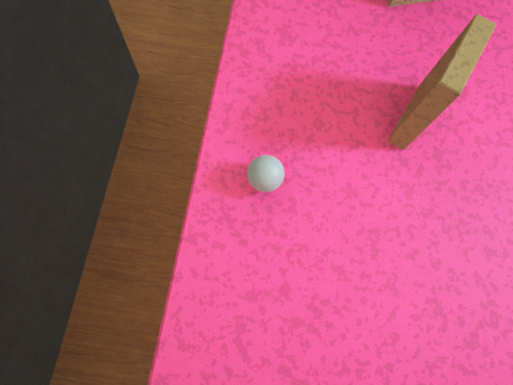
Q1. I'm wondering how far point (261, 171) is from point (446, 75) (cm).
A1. 11.9 centimetres.

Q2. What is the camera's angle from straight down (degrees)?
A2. 18°.

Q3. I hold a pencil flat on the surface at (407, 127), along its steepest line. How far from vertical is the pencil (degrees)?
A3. 0°.

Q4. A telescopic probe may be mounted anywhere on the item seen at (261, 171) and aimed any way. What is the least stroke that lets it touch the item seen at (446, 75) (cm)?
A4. 8.4 centimetres.

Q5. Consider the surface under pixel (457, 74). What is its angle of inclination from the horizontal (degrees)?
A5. 0°.

